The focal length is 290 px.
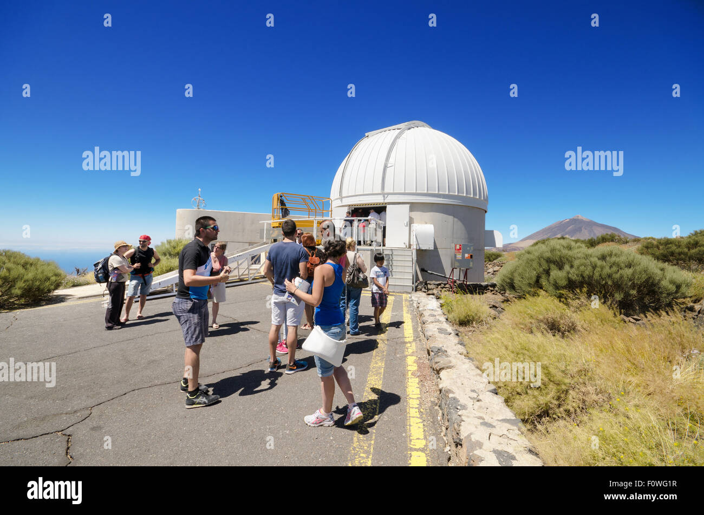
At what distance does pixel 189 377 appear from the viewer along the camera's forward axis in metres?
2.81

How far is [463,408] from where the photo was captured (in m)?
2.47

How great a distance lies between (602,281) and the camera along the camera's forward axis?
22.1 feet

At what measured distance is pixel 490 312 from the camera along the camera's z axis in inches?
255

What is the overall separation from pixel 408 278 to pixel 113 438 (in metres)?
9.32

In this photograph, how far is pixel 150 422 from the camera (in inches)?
102

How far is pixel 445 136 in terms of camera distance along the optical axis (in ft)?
54.1

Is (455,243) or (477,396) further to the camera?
(455,243)

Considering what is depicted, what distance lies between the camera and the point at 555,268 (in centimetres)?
768

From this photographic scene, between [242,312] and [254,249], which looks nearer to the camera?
[242,312]

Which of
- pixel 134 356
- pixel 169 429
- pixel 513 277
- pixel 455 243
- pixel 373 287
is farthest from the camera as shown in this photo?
pixel 455 243

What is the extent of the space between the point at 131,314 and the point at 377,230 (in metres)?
8.85

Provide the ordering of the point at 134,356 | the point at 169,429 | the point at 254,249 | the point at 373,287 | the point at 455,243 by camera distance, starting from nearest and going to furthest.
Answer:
1. the point at 169,429
2. the point at 134,356
3. the point at 373,287
4. the point at 254,249
5. the point at 455,243

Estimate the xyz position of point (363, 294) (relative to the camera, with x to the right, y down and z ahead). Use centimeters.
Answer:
(35, 119, 909)

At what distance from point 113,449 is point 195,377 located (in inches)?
29.2

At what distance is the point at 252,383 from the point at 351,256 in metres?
2.39

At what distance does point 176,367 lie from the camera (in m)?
3.76

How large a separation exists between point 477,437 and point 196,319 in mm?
2692

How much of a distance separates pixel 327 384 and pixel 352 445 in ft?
1.66

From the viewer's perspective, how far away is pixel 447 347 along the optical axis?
3.84 m

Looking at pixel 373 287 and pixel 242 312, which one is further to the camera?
pixel 242 312

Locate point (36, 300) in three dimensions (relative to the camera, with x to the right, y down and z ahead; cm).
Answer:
(-838, 115, 761)

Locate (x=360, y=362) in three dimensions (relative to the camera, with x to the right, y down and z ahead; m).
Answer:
(0.12, 1.48, 4.03)
